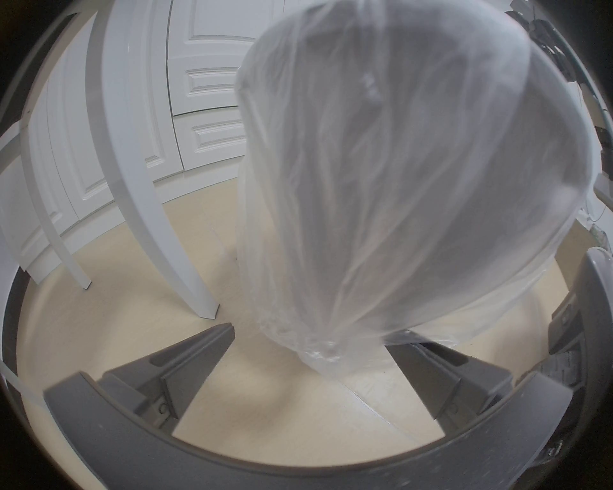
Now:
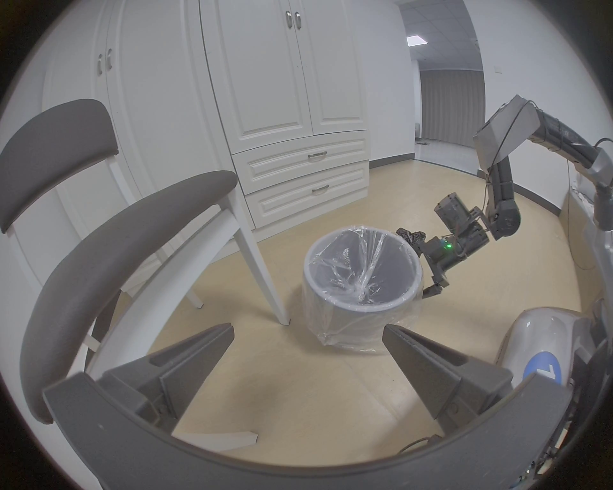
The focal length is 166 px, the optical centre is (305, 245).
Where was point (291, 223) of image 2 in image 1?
[238, 171]
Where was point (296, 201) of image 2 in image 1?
[246, 138]
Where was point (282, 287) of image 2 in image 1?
[210, 248]
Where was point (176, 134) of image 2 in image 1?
out of view
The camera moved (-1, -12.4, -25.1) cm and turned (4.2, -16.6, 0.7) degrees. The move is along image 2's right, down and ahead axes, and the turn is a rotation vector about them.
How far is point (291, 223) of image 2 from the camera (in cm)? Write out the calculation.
Same point in image 1: (238, 171)
Lens distortion: too large to triangulate
Depth by eye ≈ 91.8 cm
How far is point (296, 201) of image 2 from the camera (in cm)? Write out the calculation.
Same point in image 1: (246, 138)
Lens distortion: too large to triangulate
Depth by eye ≈ 84.9 cm
